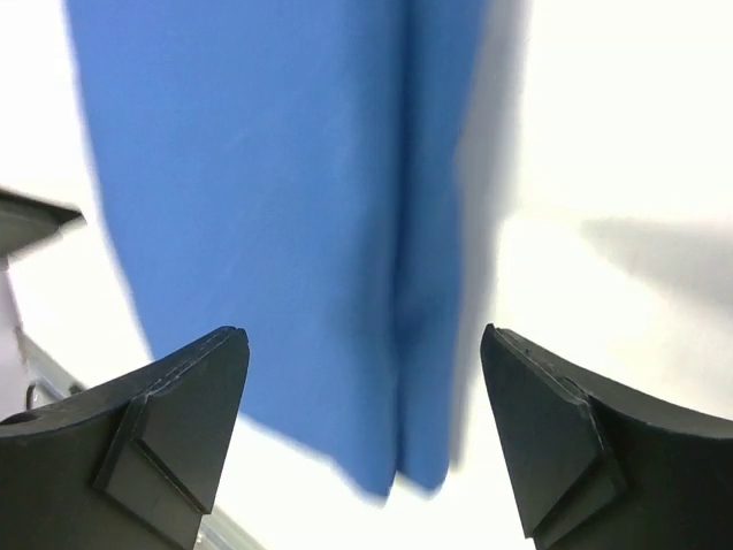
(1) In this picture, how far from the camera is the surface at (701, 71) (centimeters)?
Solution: 13.5 centimeters
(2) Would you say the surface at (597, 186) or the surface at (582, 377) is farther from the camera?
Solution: the surface at (597, 186)
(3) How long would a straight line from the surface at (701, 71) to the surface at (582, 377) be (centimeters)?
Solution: 10.7 centimeters
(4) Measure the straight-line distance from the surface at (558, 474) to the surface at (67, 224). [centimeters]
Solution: 35.5 centimeters
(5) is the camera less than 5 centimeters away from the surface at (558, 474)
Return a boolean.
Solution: false
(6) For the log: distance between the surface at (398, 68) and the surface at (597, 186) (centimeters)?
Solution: 8.4 centimeters
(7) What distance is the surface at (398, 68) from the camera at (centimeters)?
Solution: 16.6 centimeters
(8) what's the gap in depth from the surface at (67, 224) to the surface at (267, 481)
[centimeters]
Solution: 5.2 centimeters
